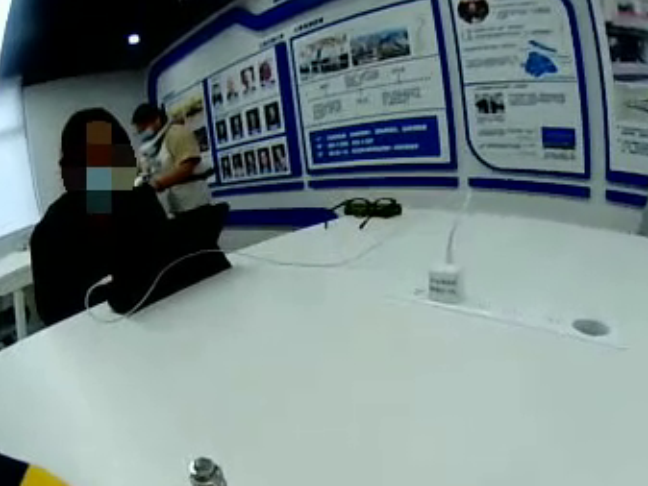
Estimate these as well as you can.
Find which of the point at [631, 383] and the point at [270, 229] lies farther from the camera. The point at [270, 229].
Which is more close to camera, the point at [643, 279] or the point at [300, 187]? The point at [643, 279].
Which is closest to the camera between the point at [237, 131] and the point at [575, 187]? The point at [575, 187].
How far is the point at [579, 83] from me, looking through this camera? 1.59m.
